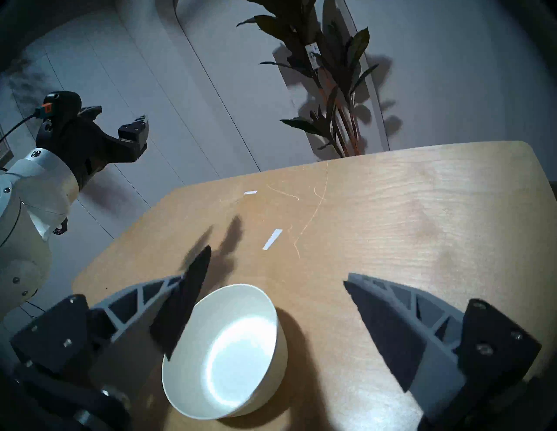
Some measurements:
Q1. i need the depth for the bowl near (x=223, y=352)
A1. 20.8 cm

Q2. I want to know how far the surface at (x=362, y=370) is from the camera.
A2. 14.5 cm

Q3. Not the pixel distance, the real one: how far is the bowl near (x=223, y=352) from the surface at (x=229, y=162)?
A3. 216.0 cm

